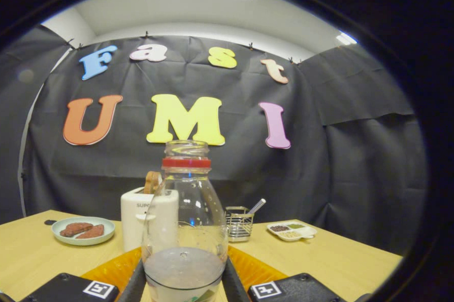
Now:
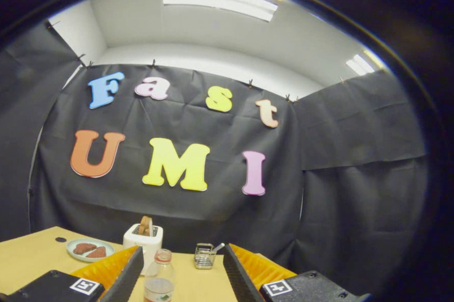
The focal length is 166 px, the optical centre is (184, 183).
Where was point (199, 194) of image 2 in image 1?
[217, 150]
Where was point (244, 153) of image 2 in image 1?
[260, 105]
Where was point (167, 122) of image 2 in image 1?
[169, 80]
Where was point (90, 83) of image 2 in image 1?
[81, 60]
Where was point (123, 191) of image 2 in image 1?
[125, 154]
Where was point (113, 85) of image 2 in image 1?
[106, 57]
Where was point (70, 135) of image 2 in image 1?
[62, 107]
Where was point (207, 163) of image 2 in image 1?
[221, 115]
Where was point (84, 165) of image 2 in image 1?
[78, 133]
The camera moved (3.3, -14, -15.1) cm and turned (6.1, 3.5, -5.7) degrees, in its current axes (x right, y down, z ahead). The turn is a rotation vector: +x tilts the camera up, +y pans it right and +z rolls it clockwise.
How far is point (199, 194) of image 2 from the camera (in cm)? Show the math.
Same point in image 1: (217, 150)
Lens distortion: too large to triangulate
Depth ≈ 85.1 cm
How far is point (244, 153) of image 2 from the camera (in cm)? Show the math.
Same point in image 1: (260, 105)
Lens distortion: too large to triangulate
Depth ≈ 92.4 cm
